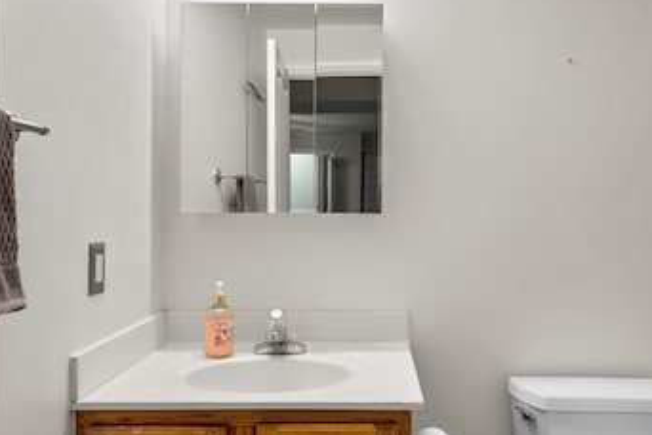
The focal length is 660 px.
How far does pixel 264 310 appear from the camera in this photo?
2.08 metres

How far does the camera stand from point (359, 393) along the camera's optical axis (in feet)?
4.99

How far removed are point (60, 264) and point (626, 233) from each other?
158 cm

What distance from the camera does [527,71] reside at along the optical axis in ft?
6.56

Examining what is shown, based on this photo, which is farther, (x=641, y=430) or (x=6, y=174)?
(x=641, y=430)

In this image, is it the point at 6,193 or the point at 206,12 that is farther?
the point at 206,12

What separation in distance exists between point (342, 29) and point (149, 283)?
37.1 inches

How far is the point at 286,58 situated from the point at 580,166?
0.96 m

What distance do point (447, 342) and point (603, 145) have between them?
78 cm

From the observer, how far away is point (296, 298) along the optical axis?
2071mm

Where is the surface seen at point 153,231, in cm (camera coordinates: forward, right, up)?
(203, -51, -4)

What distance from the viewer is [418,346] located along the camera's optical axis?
2.04 metres

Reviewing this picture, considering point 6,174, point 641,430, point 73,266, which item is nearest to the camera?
point 6,174

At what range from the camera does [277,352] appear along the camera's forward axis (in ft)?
6.30

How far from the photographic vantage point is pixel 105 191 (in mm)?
1667

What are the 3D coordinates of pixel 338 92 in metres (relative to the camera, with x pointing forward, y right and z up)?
(1.96, 0.04, 0.37)

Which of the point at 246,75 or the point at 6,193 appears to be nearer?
the point at 6,193

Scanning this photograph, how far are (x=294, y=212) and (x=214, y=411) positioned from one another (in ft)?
2.24

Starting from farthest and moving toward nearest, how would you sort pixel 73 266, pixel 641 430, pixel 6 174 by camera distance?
pixel 641 430 > pixel 73 266 > pixel 6 174

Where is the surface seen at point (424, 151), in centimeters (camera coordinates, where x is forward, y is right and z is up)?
(203, 31, 20)

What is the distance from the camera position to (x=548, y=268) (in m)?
2.00

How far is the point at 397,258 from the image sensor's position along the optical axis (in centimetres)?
204

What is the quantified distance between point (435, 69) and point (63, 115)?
43.2 inches
